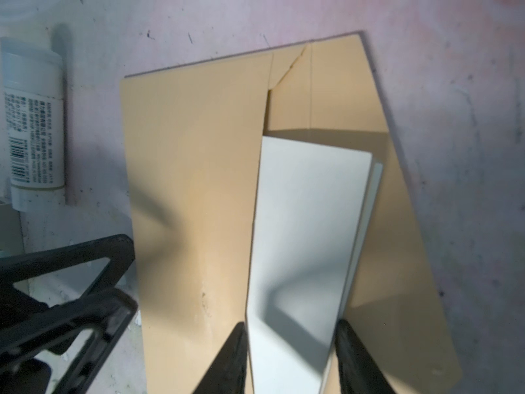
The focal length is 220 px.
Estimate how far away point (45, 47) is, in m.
0.151
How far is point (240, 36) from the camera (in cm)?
9.6
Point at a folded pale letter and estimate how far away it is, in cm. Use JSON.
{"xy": [308, 222], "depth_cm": 9.0}
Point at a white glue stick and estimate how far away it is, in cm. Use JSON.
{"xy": [32, 119], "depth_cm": 13.6}
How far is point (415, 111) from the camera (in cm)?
7.6
